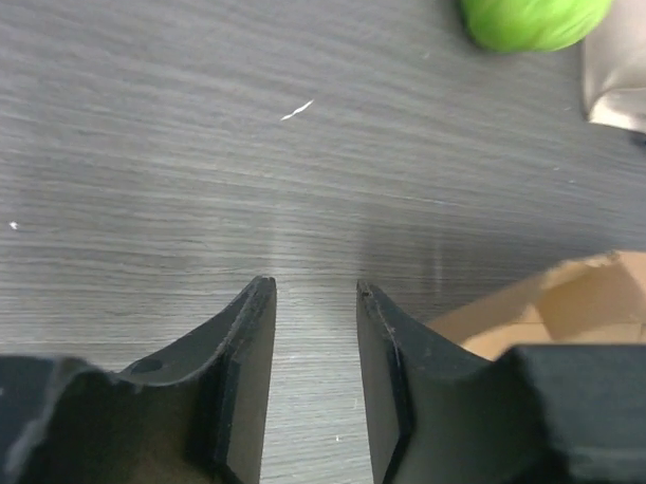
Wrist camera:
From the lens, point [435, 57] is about 29.8 centimetres away.
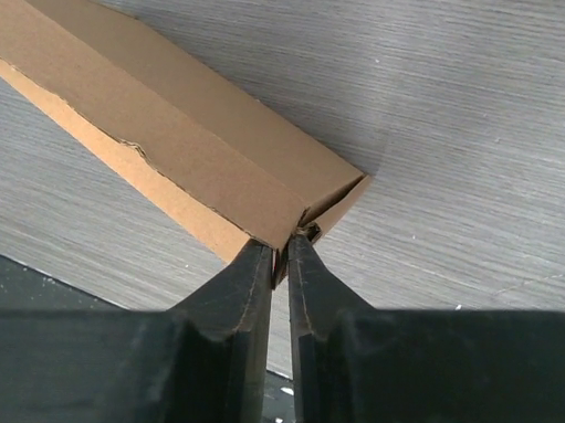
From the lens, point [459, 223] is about 26.2 centimetres away.
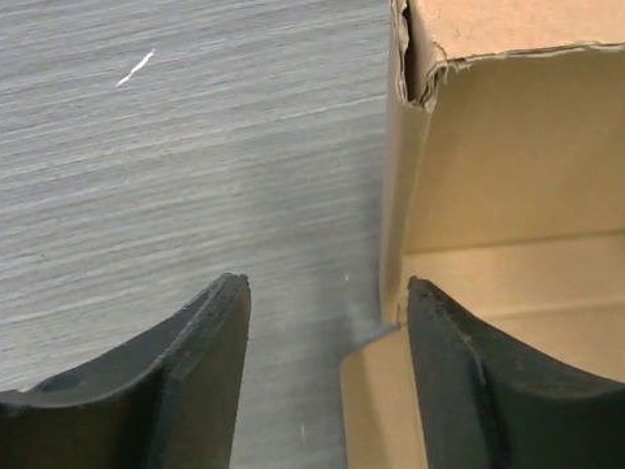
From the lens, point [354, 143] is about 22.8 centimetres away.
